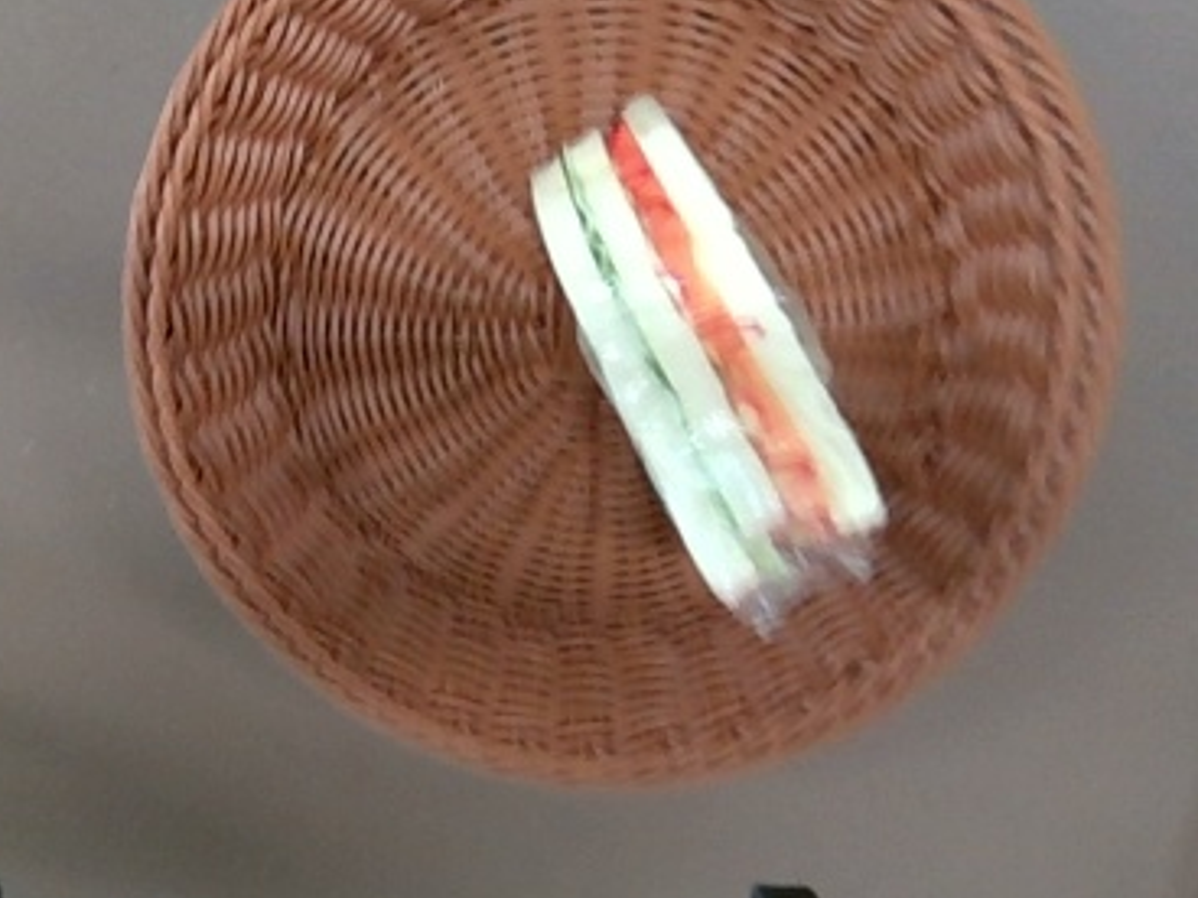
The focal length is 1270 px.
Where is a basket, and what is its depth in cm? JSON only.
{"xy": [310, 385], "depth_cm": 43.4}
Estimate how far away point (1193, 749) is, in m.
0.46
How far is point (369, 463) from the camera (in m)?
0.44
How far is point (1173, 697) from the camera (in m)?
0.45
